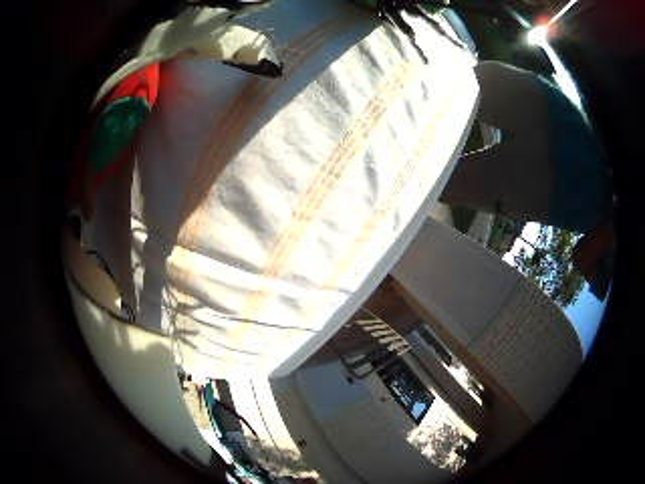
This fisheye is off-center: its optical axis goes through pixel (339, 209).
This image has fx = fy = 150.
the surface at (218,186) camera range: 0.07 meters
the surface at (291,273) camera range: 0.12 meters
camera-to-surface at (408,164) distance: 0.13 meters
